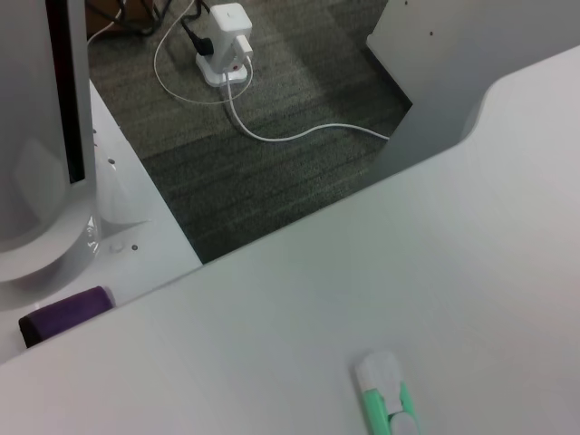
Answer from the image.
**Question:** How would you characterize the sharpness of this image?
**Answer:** Somewhat soft and slightly blurred.

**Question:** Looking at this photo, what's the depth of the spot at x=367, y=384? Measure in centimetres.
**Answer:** 20.3

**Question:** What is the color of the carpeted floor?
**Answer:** The carpeted floor is dark gray.

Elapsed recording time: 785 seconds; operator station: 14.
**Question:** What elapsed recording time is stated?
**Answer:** The stated elapsed recording time is 785 seconds.

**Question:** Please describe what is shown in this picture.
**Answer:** The picture shows a white work surface with a green and white object on it, next to a carpeted floor where a white power adapter and several cables lie.

